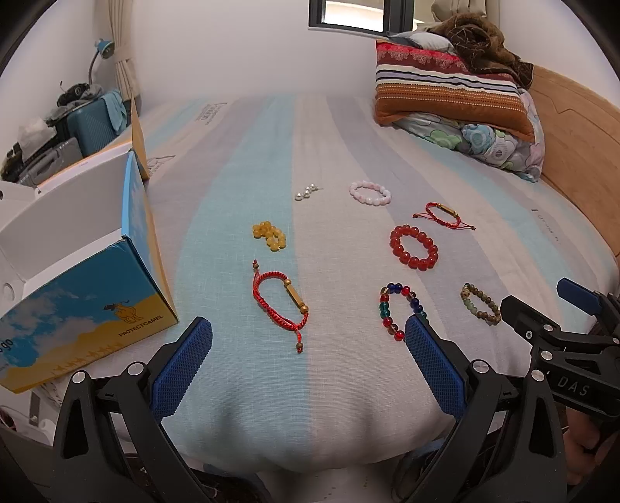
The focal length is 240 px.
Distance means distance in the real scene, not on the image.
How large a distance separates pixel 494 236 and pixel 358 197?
25.2 centimetres

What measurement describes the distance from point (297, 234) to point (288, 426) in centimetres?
21.2

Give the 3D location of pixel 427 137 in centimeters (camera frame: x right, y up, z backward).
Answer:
(46.3, 45.8, -76.1)

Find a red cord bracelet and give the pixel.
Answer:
[281,300]

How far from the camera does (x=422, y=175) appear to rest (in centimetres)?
46.3

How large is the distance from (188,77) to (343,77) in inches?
31.23

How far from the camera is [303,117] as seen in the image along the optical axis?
30.37 inches

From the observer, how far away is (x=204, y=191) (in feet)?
1.192

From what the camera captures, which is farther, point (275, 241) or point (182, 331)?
point (275, 241)

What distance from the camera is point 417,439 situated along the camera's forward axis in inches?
5.24

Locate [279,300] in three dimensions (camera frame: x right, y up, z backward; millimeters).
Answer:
(-27, -42, -222)

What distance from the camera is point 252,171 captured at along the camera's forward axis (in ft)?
1.392

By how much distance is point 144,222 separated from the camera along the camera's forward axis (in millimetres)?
205

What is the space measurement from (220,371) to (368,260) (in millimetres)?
190

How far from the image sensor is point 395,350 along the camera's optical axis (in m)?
0.188

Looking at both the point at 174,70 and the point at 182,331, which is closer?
the point at 182,331

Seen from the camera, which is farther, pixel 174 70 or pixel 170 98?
pixel 170 98

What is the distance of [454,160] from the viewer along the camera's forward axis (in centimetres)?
60.2
